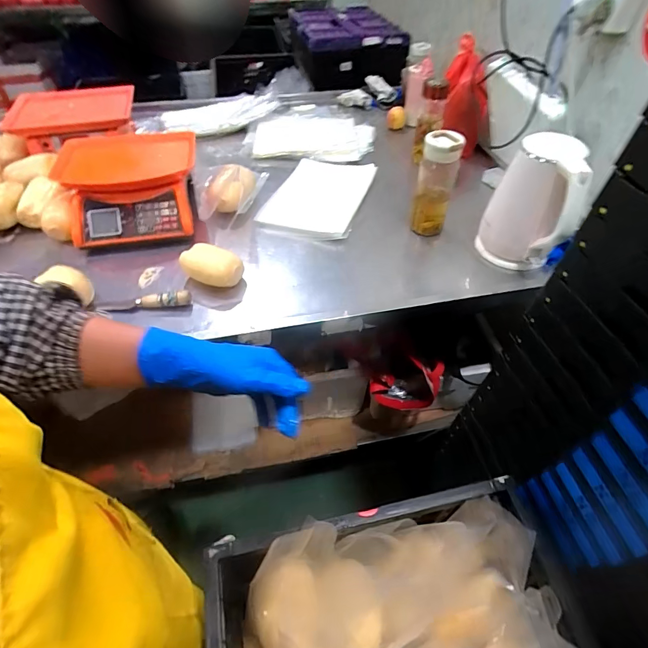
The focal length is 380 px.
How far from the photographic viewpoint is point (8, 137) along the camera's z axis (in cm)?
98.7

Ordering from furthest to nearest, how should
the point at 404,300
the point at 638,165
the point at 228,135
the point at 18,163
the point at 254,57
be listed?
1. the point at 254,57
2. the point at 228,135
3. the point at 18,163
4. the point at 404,300
5. the point at 638,165

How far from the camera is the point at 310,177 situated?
1.092 m

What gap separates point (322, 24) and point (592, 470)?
5.722 ft

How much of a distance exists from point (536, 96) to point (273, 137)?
0.757m

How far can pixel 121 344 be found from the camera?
0.375m

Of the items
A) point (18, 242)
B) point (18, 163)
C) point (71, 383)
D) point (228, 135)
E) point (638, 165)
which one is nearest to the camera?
point (638, 165)

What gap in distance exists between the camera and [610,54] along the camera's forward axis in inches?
27.65

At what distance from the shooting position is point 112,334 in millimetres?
371

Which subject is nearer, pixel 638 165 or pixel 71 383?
pixel 638 165

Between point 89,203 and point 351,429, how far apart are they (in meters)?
0.871

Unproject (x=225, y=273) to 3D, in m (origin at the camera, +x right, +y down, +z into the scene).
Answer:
(-0.186, -0.095, 0.722)

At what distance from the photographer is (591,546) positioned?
413mm

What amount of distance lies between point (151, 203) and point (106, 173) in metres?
0.209

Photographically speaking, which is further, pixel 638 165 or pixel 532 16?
pixel 532 16

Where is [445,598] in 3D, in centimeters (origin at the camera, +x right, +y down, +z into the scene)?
(13.8, 31.1, 43.8)

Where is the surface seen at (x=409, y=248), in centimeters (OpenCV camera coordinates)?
(19.1, -16.9, 86.1)

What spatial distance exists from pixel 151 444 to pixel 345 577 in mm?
988

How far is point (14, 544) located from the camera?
0.653 ft

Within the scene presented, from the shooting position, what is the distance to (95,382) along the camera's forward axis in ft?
1.269

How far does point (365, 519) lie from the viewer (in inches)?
18.57

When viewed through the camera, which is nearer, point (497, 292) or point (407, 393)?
point (497, 292)

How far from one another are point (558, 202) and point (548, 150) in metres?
0.088
